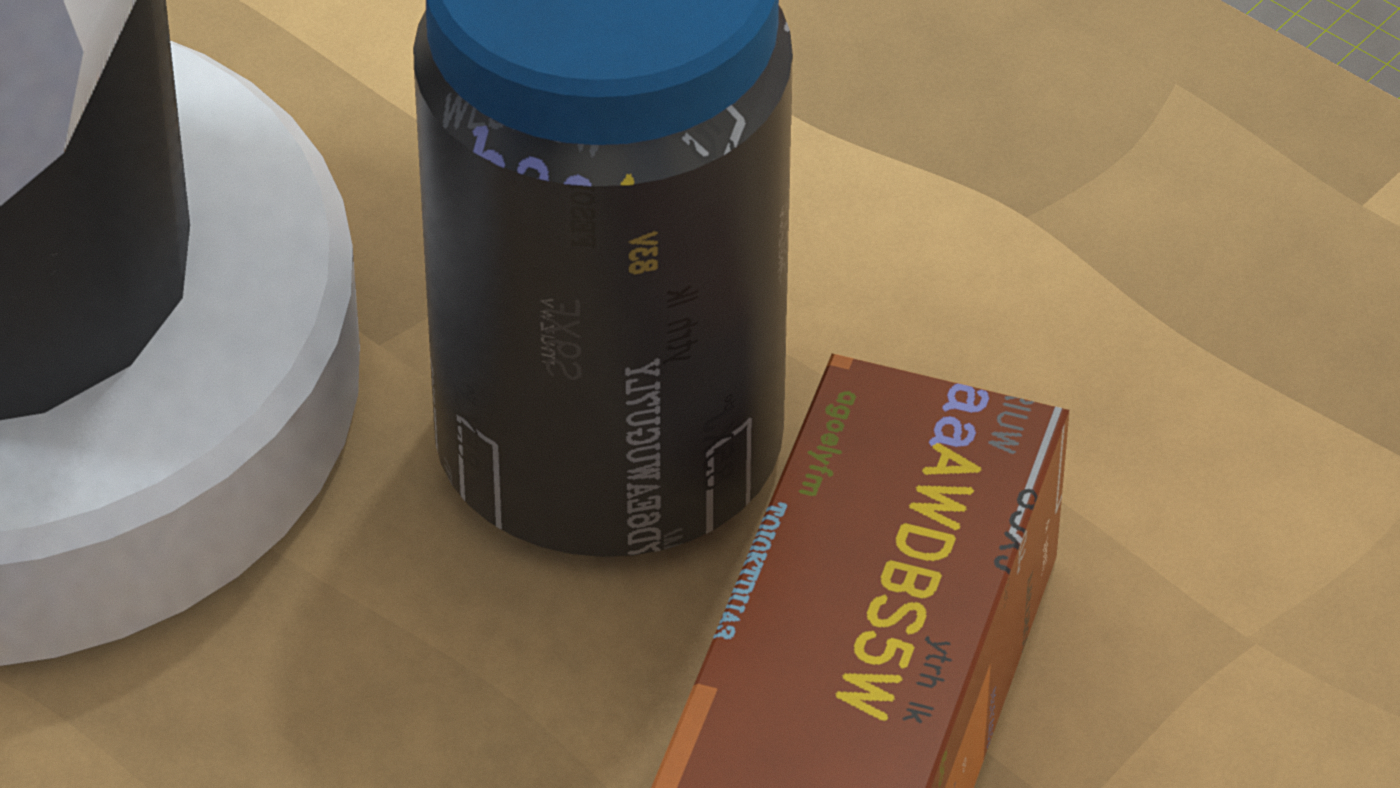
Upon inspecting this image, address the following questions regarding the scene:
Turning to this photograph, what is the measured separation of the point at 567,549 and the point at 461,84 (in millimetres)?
106

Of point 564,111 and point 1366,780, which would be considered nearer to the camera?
point 564,111

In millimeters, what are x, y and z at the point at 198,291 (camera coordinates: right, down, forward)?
(-90, -19, 871)

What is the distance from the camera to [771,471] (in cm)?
88.0

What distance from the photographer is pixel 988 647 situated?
815 mm

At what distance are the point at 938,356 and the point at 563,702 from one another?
0.108 meters

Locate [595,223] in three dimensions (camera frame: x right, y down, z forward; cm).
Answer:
(-1.7, -2.8, 80.4)

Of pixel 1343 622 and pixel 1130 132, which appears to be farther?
pixel 1130 132

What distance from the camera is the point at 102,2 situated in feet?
2.454

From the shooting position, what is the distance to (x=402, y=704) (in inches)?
33.55

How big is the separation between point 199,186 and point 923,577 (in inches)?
6.45

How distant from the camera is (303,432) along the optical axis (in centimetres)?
86.4

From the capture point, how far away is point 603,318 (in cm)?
82.1

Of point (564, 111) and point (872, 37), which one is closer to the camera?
point (564, 111)

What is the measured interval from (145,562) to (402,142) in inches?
5.24

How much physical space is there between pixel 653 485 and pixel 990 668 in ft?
0.238

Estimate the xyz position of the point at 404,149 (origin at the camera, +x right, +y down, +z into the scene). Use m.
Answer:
(-0.058, -0.048, 0.945)

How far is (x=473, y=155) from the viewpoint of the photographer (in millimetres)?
803

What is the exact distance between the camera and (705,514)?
0.867 meters

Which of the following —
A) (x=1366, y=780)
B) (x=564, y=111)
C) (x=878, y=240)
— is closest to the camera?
(x=564, y=111)

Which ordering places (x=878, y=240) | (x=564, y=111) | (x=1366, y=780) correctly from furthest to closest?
(x=878, y=240)
(x=1366, y=780)
(x=564, y=111)

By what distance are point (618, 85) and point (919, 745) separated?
119mm

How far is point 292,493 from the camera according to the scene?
34.22 inches
